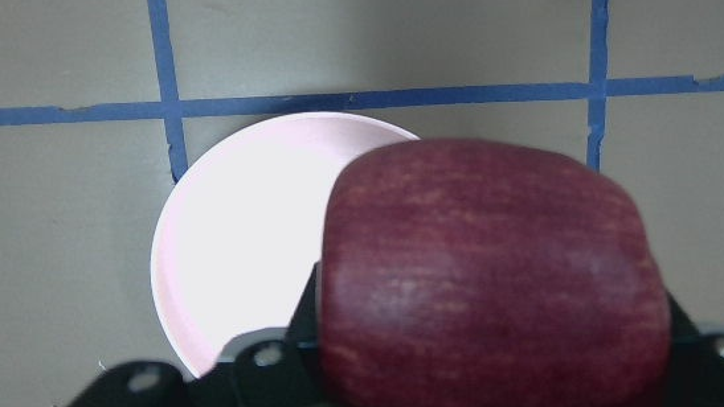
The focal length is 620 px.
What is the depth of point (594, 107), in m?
0.356
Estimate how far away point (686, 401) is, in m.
0.092
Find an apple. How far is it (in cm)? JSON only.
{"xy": [495, 316], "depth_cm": 11.2}
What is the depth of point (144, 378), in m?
0.101
